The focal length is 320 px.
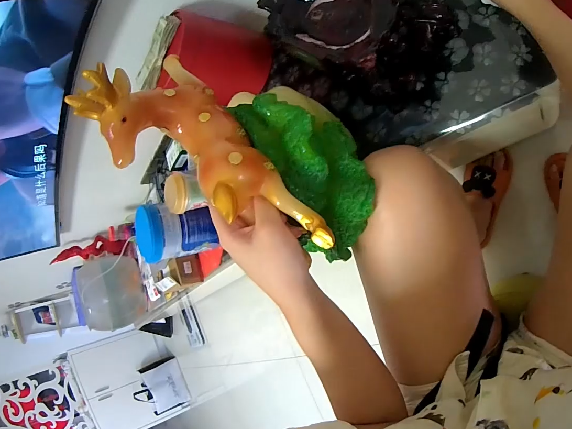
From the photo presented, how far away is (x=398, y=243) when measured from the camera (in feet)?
1.02

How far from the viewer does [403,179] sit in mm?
311

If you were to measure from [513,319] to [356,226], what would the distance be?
32.6 cm

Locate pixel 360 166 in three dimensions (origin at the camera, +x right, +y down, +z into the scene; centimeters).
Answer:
(7.0, -4.7, 30.3)

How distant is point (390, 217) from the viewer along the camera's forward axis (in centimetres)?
31.4

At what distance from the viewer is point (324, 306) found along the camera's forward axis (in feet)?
0.97

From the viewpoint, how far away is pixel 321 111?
1.443 ft

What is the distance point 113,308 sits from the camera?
1196 millimetres

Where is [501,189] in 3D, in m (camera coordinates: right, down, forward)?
(0.465, -0.072, 0.593)

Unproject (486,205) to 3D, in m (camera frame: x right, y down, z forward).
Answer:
(0.432, -0.033, 0.607)

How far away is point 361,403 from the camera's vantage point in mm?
316

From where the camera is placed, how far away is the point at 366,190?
30.7 centimetres

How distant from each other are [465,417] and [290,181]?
295 millimetres

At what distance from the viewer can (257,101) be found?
290mm
